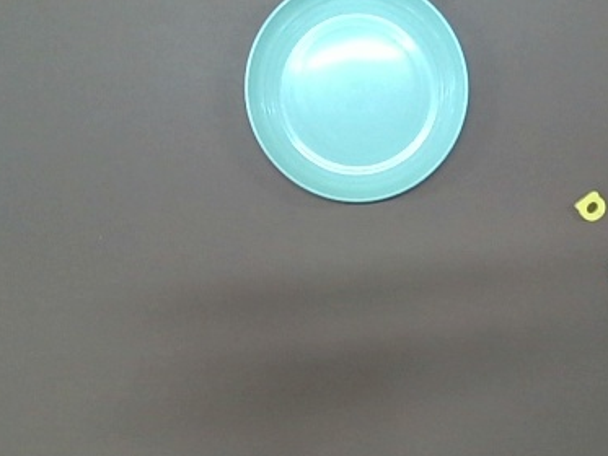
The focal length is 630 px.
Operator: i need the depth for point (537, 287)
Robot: The depth is 60.1 centimetres.
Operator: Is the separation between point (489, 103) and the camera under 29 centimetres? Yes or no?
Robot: no
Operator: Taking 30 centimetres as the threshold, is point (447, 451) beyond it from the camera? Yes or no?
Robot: yes
